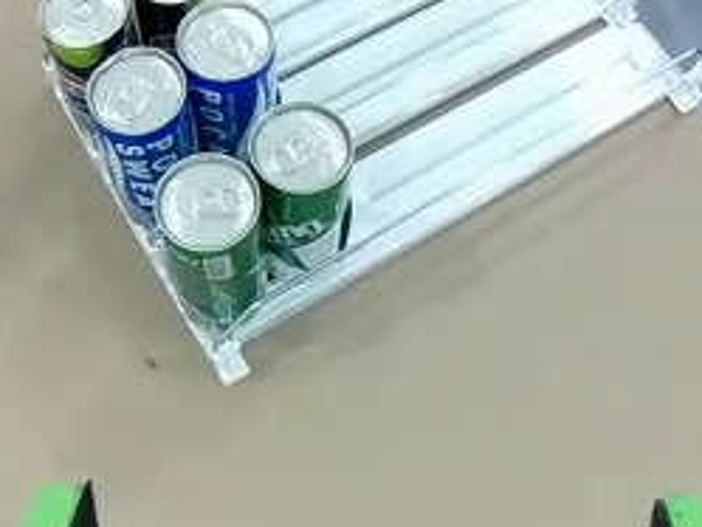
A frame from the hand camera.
The real width of the green can located at (297,147) is roughly 4 cm.
The depth of the blue-and-white can located at (224,38) is 52 cm.
